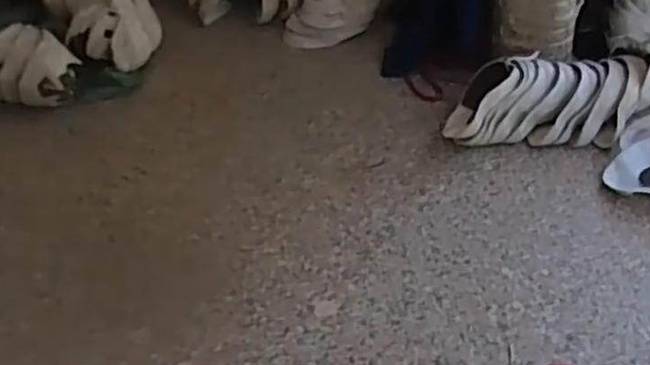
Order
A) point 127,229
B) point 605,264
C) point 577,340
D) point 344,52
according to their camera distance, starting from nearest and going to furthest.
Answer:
point 577,340
point 605,264
point 127,229
point 344,52

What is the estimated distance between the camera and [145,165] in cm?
144.0

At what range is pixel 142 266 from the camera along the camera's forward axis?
1.238 metres

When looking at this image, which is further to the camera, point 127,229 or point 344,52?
point 344,52

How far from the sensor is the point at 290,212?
1286 mm

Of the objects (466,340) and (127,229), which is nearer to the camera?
(466,340)

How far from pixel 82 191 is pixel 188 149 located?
193 mm

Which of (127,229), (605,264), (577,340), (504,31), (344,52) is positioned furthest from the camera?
(344,52)

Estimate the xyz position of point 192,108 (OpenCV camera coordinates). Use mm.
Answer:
(-260, -158, 1574)

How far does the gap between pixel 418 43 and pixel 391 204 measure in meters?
0.516

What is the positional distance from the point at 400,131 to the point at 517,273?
16.78 inches

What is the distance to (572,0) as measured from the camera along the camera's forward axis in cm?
142.1

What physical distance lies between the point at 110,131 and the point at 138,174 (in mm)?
164

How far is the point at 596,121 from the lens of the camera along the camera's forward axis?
1.333 metres

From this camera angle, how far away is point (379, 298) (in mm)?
1131

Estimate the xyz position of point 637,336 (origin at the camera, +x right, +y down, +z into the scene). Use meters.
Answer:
(0.463, 0.232, 1.018)

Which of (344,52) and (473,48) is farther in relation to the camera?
(344,52)

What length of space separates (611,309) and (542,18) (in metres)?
0.642

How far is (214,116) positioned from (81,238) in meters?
0.366

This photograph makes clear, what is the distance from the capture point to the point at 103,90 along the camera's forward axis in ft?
5.278

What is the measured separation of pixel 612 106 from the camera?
4.361ft

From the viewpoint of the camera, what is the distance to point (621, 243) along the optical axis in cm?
116.2

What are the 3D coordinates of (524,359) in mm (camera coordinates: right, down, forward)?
(285, 252, 1013)
